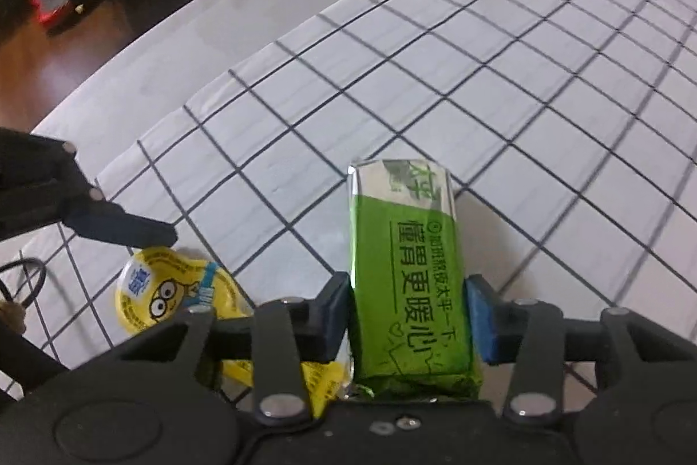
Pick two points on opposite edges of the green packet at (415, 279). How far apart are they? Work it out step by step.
Actual span ≈ 3.7 cm
Endpoints: (352, 285), (462, 275)
Apparent span = √((462 − 352)² + (285 − 275)²) = 110 px
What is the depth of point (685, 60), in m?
0.27
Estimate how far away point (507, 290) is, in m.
0.19
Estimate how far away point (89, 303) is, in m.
0.18
